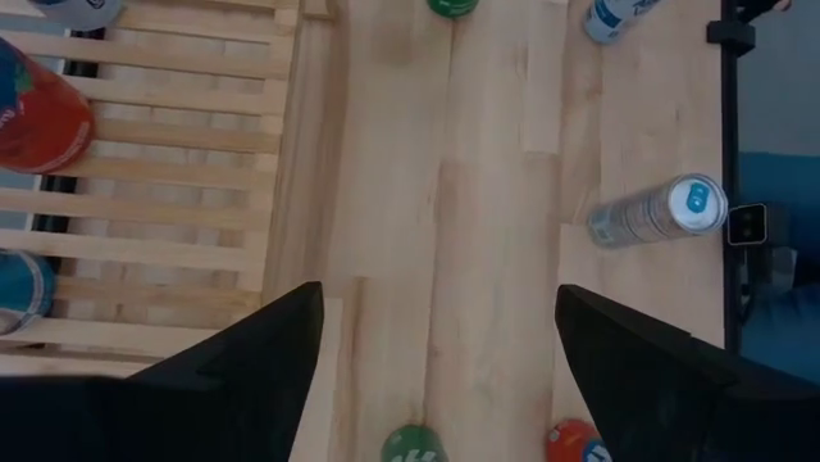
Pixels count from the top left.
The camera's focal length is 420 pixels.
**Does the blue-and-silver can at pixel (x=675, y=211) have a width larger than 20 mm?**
yes

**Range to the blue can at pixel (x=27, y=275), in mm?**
241

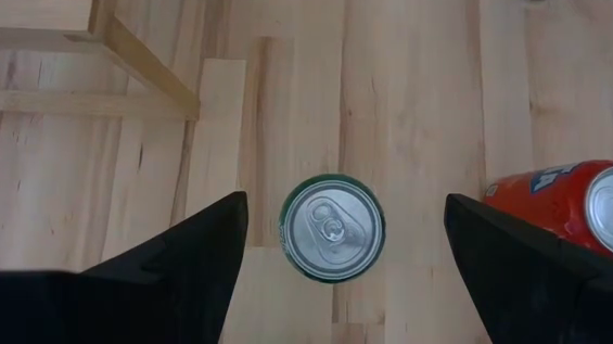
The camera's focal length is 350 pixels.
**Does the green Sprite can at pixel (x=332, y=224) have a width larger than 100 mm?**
no

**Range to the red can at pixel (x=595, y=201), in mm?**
205

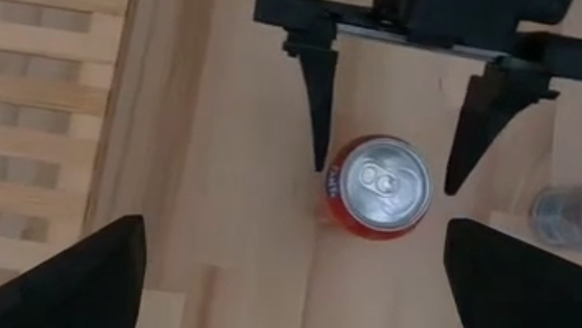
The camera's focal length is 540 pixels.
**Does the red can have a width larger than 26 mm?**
yes

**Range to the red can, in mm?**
310

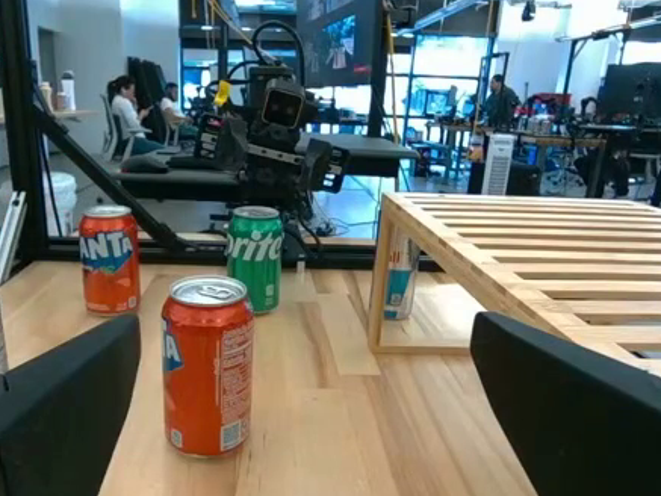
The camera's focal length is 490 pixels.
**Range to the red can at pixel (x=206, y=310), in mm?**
322

